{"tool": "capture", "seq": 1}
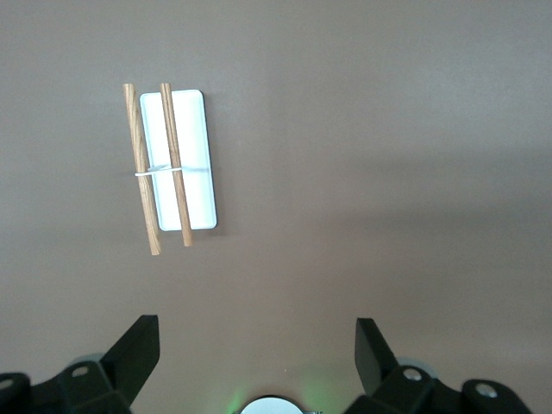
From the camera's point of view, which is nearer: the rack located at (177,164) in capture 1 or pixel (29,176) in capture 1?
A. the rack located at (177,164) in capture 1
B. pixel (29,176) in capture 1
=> A
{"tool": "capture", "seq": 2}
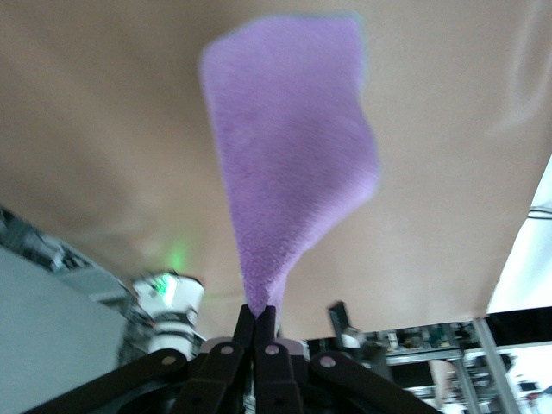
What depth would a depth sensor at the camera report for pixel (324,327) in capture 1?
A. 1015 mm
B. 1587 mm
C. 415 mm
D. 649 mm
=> D
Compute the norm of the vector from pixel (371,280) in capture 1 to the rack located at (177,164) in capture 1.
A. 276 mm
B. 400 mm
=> B
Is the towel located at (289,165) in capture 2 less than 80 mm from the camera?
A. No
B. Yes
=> A
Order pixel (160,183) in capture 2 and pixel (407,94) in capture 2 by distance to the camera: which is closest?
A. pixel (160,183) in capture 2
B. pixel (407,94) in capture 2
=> B
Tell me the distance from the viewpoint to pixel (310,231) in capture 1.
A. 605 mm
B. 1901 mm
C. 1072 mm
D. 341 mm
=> A
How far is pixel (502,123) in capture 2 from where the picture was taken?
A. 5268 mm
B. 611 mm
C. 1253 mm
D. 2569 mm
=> B
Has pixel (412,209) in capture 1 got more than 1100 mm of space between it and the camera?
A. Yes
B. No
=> B
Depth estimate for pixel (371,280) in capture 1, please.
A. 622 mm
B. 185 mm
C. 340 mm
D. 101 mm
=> A
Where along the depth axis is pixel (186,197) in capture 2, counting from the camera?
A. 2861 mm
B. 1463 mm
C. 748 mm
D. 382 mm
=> C
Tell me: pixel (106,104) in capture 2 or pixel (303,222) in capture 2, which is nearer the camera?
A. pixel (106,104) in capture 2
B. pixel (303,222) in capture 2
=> B
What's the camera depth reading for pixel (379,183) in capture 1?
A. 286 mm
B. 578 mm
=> B
